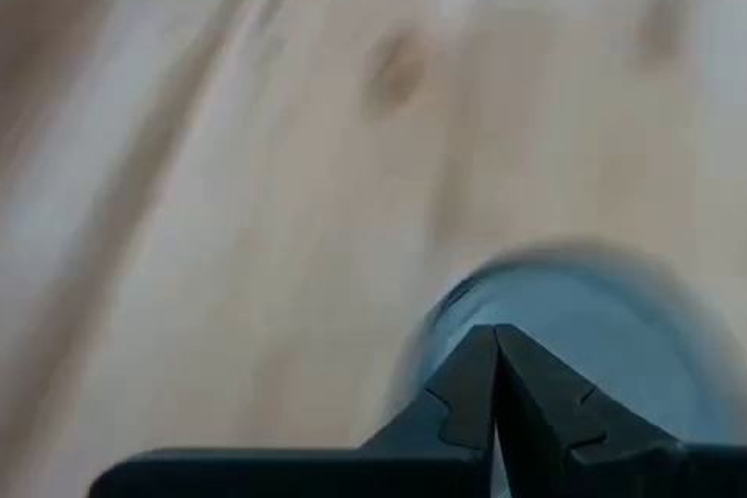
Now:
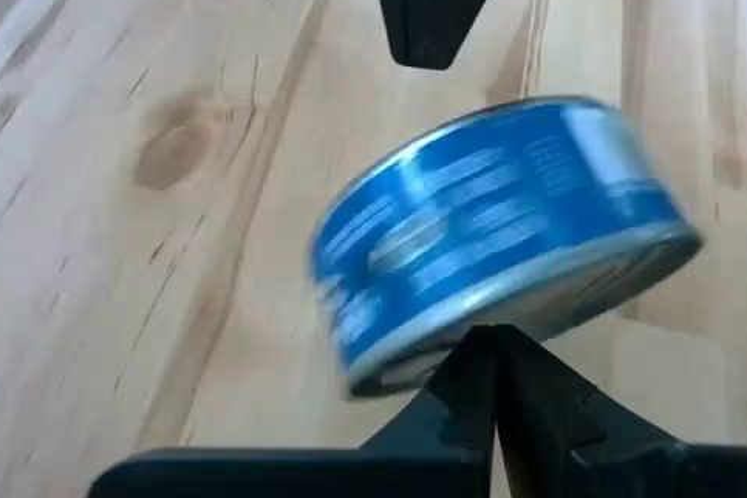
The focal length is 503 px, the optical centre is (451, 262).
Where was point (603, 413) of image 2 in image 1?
on the gripper
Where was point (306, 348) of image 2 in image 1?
[518, 238]
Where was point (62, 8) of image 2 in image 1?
out of view
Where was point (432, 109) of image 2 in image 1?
[592, 46]
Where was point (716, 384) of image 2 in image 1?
out of view
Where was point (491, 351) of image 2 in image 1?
on the gripper
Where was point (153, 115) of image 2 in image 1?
[372, 57]
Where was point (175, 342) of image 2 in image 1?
[417, 231]
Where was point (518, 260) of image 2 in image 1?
moved
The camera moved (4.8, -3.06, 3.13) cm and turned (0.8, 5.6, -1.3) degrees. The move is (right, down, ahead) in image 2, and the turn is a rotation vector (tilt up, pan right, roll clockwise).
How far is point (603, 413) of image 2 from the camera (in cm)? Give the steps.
Match in image 1: it moves with the camera, so can't triangulate
Depth by eye ≈ 6.6 cm
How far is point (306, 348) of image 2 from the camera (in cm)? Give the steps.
Match in image 1: (518, 238)
Lens distortion: small
With the camera's turn undone = (518, 238) rotated by (-0.8, -5.6, 1.3) degrees = (469, 246)
Shift in x = 469 - 306 = 163 px
Pixels from centre = 469 - 451 = 18 px
Depth = (focal length × move right - pixels from centre × move ahead) / shift = (503 × 4.8 - 18 × 3.13) / 163 = (2414.4 - 56.34) / 163 = 2358.06 / 163 = 14.5 cm
